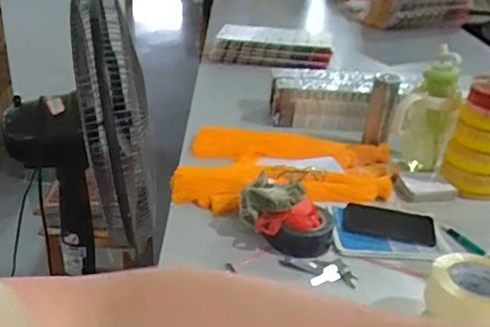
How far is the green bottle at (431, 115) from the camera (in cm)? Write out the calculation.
Edges: (453, 51), (408, 169)
Physical size ~ 27.4 cm
Size in pixels = sqrt((453 - 408)**2 + (169 - 51)**2) = 126 px
Focal length ~ 540 px
Depth = focal length * physical size / size in pixels = 540 * 27.4 / 126 = 117.4 cm
